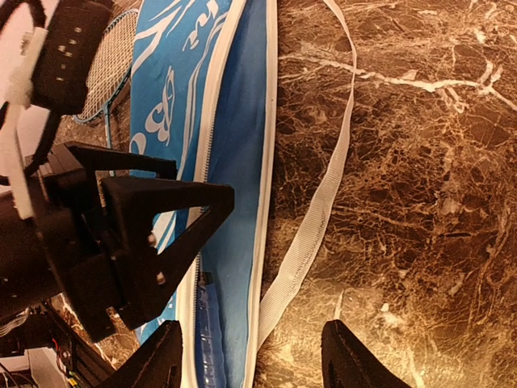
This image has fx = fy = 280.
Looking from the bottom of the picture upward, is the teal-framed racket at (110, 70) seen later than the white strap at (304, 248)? Yes
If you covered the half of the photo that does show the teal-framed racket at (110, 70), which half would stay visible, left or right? Right
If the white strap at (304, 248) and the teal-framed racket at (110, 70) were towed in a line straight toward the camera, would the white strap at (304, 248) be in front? Yes
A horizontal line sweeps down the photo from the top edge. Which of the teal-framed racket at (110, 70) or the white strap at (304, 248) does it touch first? The teal-framed racket
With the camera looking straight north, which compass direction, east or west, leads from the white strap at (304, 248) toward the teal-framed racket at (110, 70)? West
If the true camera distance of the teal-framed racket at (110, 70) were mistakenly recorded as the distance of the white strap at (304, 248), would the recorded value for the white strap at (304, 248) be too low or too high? Too high
